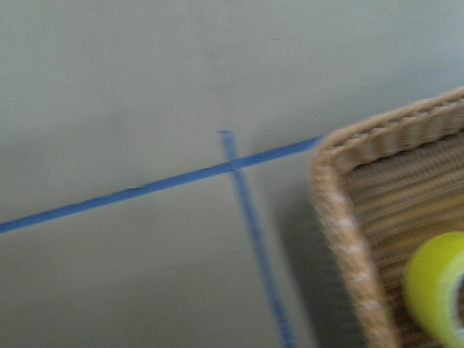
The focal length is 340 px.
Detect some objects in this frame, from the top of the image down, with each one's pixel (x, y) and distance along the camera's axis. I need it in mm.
1. blue tape strip: [261, 157], 336 mm
2. brown wicker basket: [385, 185], 322 mm
3. yellow tape roll: [434, 275], 273 mm
4. blue tape strip: [286, 333], 327 mm

